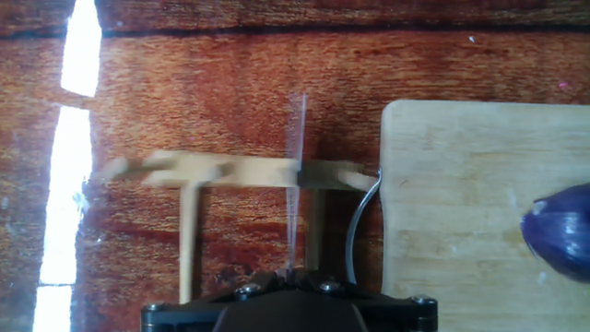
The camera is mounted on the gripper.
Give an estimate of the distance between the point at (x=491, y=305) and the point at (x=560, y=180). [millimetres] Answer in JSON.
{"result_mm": 107}
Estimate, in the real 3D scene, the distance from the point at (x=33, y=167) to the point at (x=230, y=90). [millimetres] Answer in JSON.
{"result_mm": 161}
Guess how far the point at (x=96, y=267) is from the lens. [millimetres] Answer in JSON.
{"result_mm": 320}
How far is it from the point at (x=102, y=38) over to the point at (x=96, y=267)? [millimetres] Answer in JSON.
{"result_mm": 176}
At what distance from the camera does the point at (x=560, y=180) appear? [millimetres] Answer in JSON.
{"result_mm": 315}
